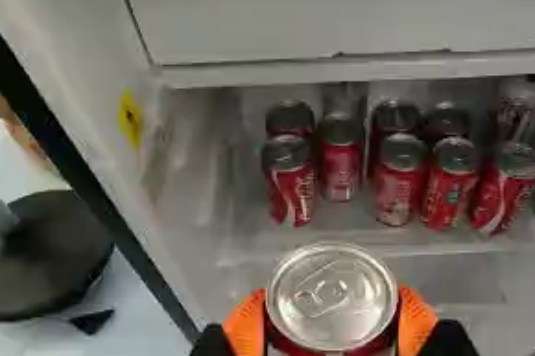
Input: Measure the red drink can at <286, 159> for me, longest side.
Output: 0.102 m
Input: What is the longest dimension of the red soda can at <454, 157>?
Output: 0.101 m
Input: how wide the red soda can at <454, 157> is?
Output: 0.045 m
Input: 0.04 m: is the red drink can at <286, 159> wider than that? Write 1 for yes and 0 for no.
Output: 1
